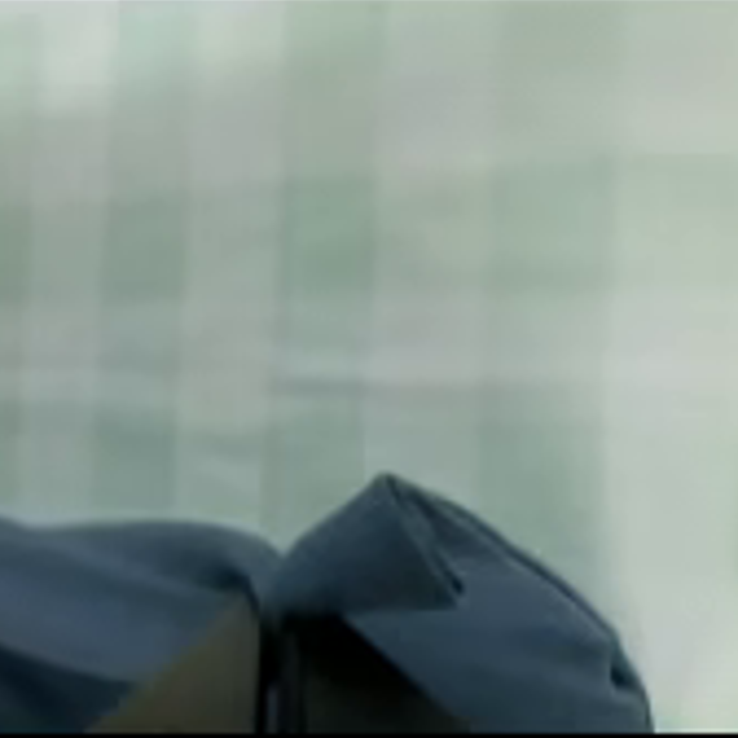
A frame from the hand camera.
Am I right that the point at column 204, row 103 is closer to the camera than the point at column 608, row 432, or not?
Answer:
no
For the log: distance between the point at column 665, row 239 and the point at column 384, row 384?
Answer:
10.0 centimeters
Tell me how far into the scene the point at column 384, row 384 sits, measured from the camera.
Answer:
34.9 centimeters
